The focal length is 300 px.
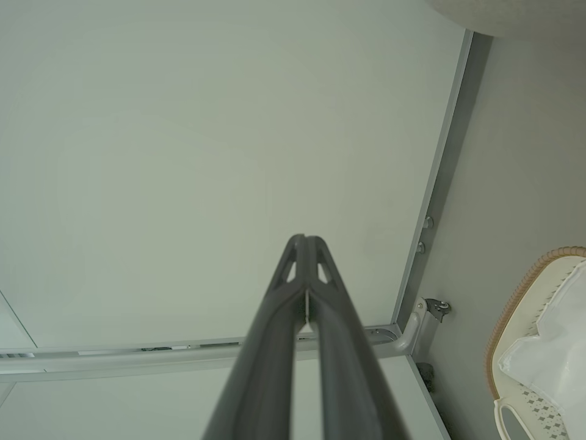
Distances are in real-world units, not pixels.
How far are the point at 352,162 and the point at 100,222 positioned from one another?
25.21 inches

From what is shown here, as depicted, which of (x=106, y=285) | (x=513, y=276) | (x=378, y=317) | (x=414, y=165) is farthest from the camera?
(x=378, y=317)

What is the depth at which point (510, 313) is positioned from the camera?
414 mm

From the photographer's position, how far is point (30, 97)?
596mm

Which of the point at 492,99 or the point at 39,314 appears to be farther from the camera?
the point at 39,314

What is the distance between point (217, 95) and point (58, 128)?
0.35 metres

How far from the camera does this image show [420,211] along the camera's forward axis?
79.2cm

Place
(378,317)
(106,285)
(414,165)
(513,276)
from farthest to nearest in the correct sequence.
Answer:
(378,317) > (106,285) > (414,165) > (513,276)

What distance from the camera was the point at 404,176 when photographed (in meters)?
0.74

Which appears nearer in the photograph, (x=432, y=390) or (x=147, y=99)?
(x=147, y=99)

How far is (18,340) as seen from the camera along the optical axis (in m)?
0.85

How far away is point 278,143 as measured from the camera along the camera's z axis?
68.0 cm

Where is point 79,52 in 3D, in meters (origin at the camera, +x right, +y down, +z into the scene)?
(-0.413, -0.325, 0.564)

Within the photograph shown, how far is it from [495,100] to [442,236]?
1.256ft

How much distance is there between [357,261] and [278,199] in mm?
307

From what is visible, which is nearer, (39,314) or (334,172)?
(334,172)

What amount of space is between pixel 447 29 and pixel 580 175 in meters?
0.36

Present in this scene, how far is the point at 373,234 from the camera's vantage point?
82.4 centimetres

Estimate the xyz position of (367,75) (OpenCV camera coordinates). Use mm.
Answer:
(155, -299, 614)

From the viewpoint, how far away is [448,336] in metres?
0.83

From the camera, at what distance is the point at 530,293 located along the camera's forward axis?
15.20 inches

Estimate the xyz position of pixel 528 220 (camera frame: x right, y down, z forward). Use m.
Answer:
(0.455, 0.002, 0.565)

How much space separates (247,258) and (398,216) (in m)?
0.43
